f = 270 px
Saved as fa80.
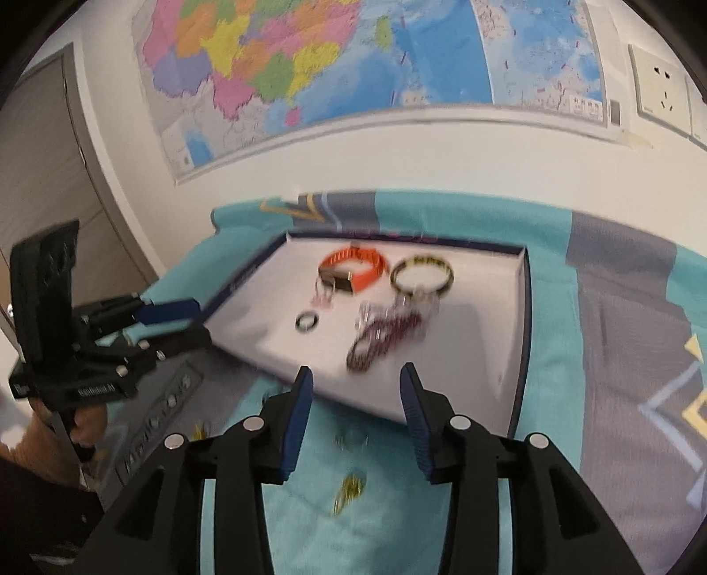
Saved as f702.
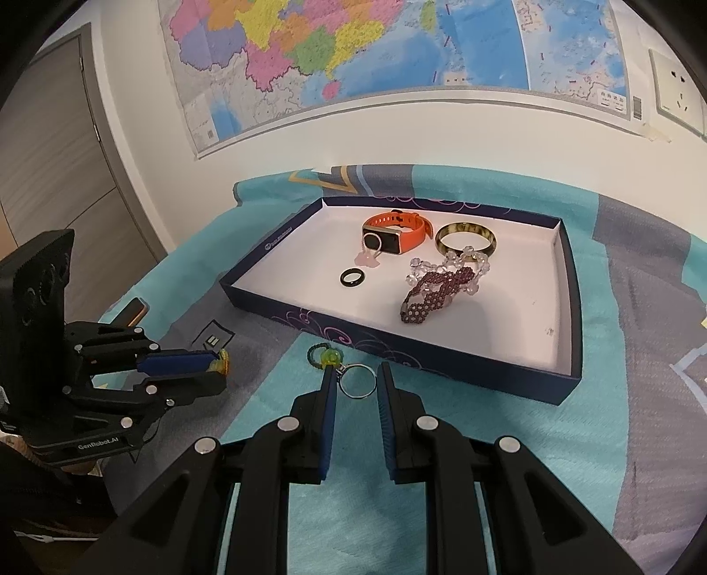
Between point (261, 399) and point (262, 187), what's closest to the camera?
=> point (261, 399)
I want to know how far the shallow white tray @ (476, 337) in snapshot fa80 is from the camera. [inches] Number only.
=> 8
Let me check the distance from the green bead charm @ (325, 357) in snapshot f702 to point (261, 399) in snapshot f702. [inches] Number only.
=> 2
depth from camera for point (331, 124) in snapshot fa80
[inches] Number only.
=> 12
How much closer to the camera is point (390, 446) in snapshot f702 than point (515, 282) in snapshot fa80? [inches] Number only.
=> 6
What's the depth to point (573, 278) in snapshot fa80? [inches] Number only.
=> 8
